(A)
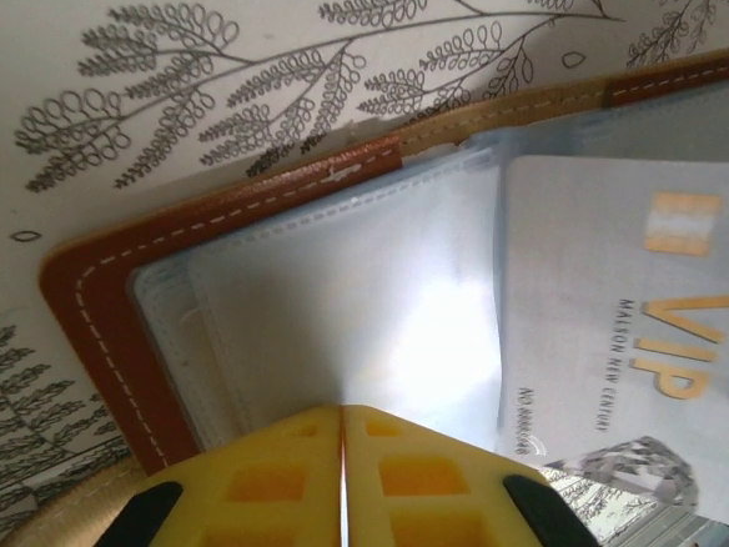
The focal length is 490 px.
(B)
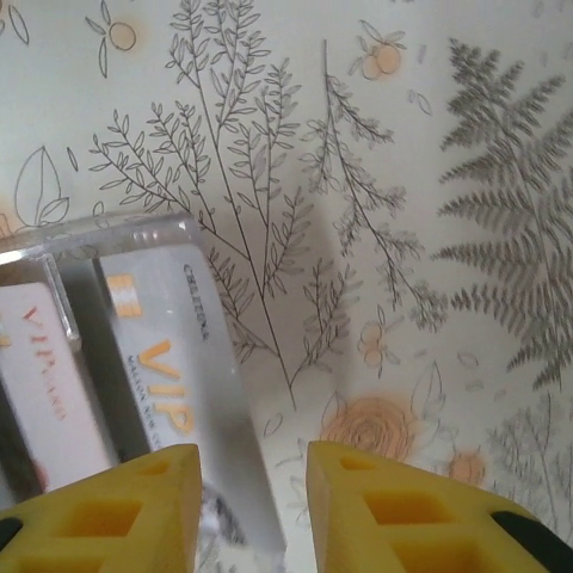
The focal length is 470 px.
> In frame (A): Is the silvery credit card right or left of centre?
right
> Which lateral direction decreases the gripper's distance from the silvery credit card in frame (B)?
left
